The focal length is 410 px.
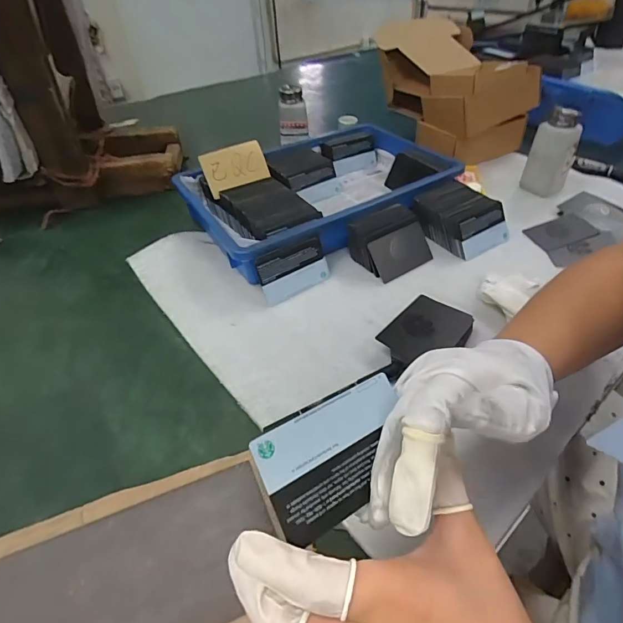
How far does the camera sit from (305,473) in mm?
206

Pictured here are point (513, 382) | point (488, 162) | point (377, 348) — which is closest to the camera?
point (513, 382)

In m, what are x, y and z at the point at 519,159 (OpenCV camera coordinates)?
(0.386, -0.282, 0.710)

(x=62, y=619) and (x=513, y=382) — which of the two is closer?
(x=513, y=382)

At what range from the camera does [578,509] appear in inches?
17.39

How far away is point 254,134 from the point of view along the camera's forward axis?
1013 millimetres

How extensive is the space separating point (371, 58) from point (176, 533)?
132.7 centimetres

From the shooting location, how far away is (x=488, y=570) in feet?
0.649

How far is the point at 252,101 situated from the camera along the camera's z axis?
1.034m

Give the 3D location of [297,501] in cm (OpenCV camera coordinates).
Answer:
(-0.6, 8.9, 20.2)

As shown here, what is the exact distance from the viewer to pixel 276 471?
0.202 m

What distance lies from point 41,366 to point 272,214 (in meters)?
0.297

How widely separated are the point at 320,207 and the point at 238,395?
1.102 feet

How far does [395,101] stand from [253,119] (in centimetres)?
41.8

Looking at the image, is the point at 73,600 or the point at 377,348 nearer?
the point at 73,600

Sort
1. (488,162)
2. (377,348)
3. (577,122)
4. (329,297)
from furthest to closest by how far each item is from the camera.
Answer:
(488,162) → (577,122) → (329,297) → (377,348)

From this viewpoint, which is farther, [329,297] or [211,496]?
[329,297]

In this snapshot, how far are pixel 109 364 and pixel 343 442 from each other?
1.003 feet

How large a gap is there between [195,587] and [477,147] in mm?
697

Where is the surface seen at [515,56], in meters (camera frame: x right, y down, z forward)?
(0.467, -0.584, 0.860)

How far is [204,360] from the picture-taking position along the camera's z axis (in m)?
0.428

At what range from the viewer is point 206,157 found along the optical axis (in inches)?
21.77

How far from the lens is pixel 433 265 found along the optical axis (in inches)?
20.10
